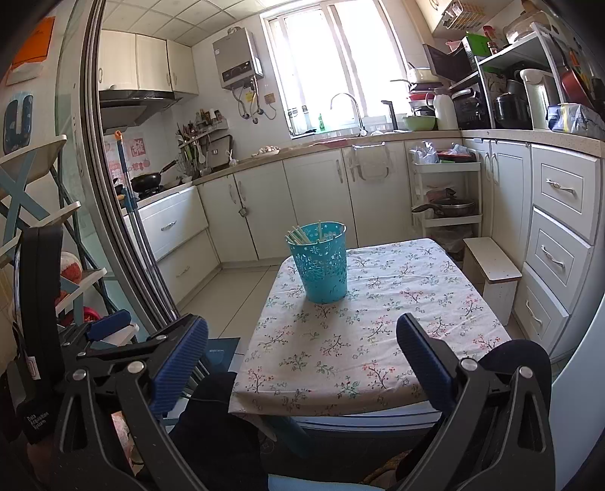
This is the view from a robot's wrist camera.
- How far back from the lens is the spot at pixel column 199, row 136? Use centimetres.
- The depth is 176.7 centimetres.
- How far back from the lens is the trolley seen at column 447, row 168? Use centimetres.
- The depth is 89.1 centimetres.
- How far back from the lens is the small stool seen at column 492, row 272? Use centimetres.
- The depth is 66.3 centimetres.
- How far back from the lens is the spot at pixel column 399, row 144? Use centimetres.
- The depth is 112.5 centimetres.
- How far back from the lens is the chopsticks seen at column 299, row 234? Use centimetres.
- The depth is 54.5 centimetres.
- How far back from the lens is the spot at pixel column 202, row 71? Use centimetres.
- The depth is 159.1 centimetres.
